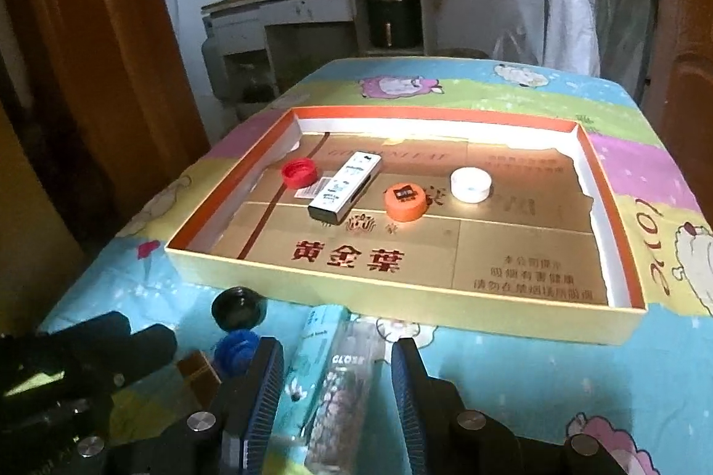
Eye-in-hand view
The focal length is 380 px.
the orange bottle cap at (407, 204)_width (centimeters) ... 3
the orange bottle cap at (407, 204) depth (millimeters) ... 262
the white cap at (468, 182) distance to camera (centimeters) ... 27
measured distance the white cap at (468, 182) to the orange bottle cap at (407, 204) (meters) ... 0.05
